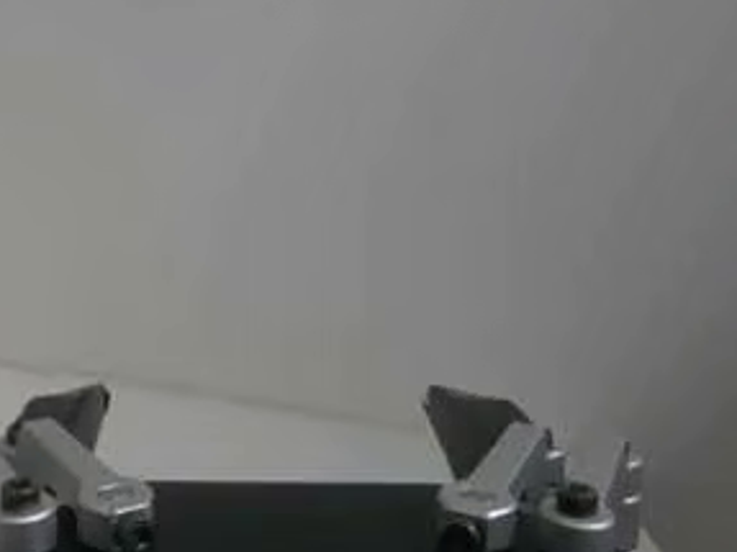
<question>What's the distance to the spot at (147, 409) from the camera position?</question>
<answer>21.3 inches.</answer>
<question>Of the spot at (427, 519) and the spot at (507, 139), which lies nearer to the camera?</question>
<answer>The spot at (427, 519).</answer>
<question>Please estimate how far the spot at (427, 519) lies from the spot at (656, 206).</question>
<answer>17.1 inches.</answer>
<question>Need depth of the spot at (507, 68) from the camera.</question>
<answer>20.9 inches.</answer>
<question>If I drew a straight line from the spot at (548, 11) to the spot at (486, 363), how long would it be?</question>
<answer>8.8 inches.</answer>
